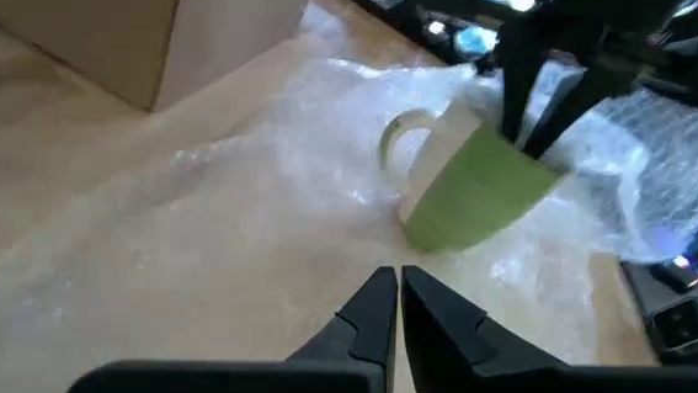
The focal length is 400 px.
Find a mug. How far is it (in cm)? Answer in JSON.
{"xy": [477, 184], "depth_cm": 24.3}
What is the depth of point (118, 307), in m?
0.172
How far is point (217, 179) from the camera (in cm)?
25.0
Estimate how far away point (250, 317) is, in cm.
20.2
